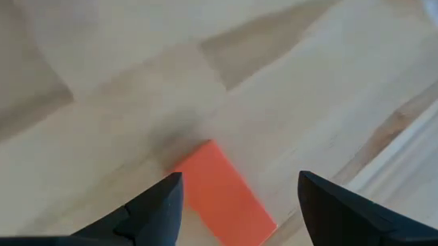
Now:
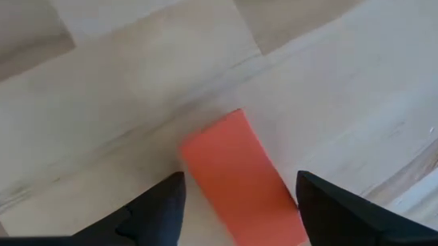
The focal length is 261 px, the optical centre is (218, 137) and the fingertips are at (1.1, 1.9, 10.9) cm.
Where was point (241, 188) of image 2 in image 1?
[221, 201]
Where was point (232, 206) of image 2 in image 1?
[216, 215]
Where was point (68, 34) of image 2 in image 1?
[68, 90]
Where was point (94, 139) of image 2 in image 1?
[95, 174]
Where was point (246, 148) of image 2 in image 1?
[220, 170]
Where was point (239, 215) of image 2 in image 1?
[221, 221]
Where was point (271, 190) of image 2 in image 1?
[243, 199]
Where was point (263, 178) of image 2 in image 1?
[236, 190]
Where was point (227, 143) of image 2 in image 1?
[204, 168]
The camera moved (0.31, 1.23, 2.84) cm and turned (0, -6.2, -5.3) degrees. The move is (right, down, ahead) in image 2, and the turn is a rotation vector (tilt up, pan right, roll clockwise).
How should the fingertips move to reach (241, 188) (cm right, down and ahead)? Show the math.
Match in image 1: (221, 201)
Lens distortion: small
With the camera's turn undone = (221, 201) rotated by (0, 6.2, 5.3) degrees = (243, 203)
Shift in y = 203 - 188 = 15 px
Pixels from centre = 203 - 137 = 66 px
Depth = (focal length · move down - pixels from centre · move ahead) / shift = (261 · 1.23 - 66 · 2.84) / 15 = (321.03 - 187.44) / 15 = 133.59 / 15 = 8.9 cm
Right of the camera = (x - centre x) · depth / focal length = (241 - 218) · 8.9 / 261 = 0.8 cm
Down from the camera = (y - centre y) · depth / focal length = (188 - 137) · 8.9 / 261 = 1.7 cm
Offset = (right, down, depth) - fingertips = (0.8, 1.7, 8.9) - (1.1, 1.9, 10.9) = (-0.3, -0.2, -2.0) cm
Between the fingers? yes
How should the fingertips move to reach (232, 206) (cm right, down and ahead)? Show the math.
Match in image 1: (216, 215)
Lens distortion: small
With the camera's turn undone = (216, 215) rotated by (0, 6.2, 5.3) degrees = (237, 216)
Shift in y = 216 - 206 = 10 px
Pixels from centre = 216 - 137 = 79 px
Depth = (focal length · move down - pixels from centre · move ahead) / shift = (261 · 1.23 - 79 · 2.84) / 10 = (321.03 - 224.36) / 10 = 96.67 / 10 = 9.7 cm
Right of the camera = (x - centre x) · depth / focal length = (232 - 218) · 9.7 / 261 = 0.5 cm
Down from the camera = (y - centre y) · depth / focal length = (206 - 137) · 9.7 / 261 = 2.6 cm
Offset = (right, down, depth) - fingertips = (0.5, 2.6, 9.7) - (1.1, 1.9, 10.9) = (-0.6, 0.7, -1.2) cm
Between the fingers? yes
